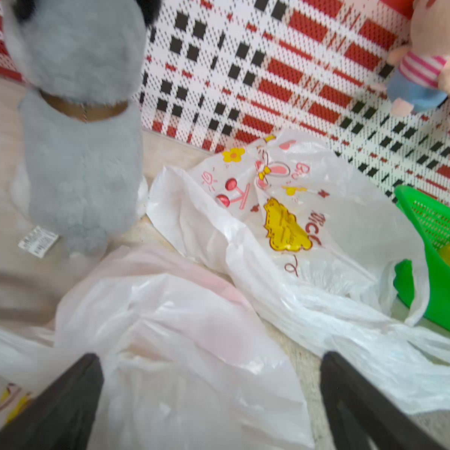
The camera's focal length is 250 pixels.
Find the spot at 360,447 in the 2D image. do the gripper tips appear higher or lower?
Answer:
higher
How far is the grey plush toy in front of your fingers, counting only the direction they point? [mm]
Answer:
151
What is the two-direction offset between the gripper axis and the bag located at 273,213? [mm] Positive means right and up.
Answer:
(94, -64)
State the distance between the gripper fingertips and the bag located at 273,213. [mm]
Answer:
288
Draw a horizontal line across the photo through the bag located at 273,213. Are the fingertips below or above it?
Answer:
below
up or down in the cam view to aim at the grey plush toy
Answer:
up
